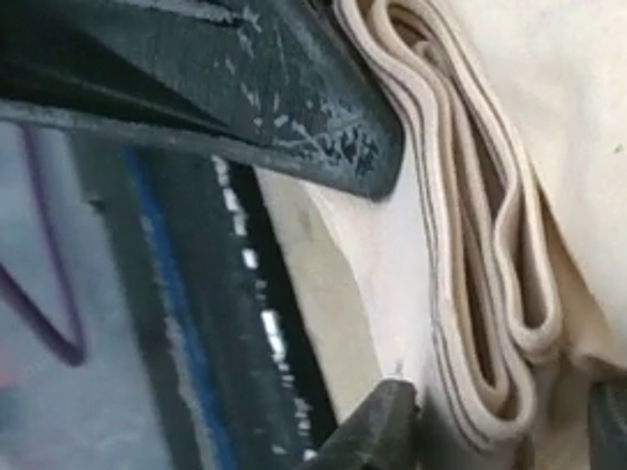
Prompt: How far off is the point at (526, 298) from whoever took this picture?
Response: Approximately 5.3 in

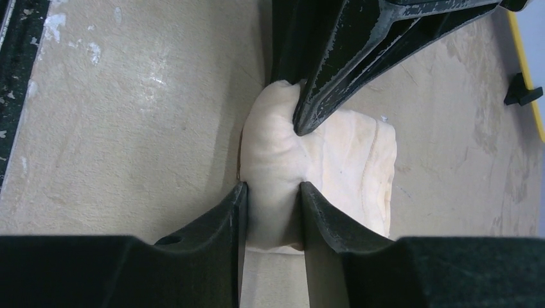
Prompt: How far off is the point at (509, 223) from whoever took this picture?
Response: Approximately 16.1 in

